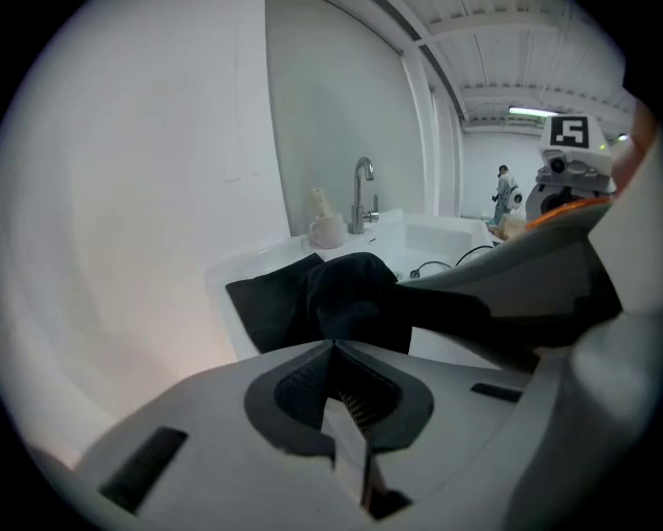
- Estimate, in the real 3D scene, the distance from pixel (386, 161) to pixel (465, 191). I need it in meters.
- 3.343m
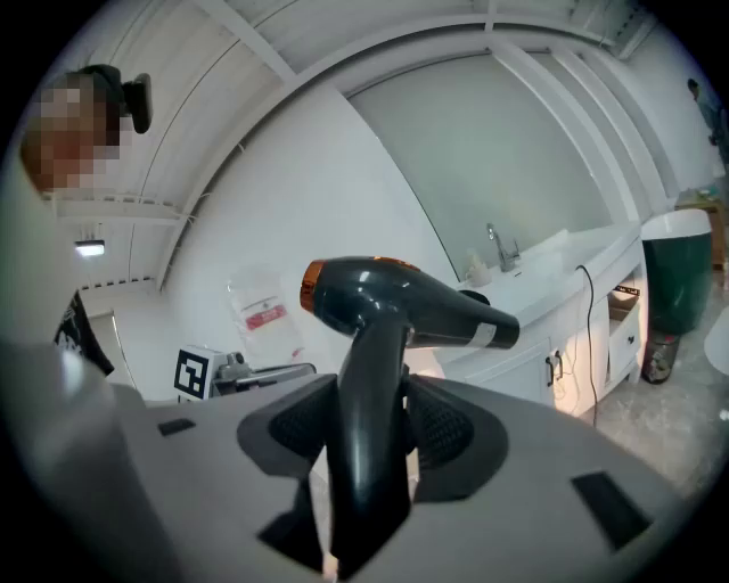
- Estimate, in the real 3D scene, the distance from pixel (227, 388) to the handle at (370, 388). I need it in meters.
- 0.200m
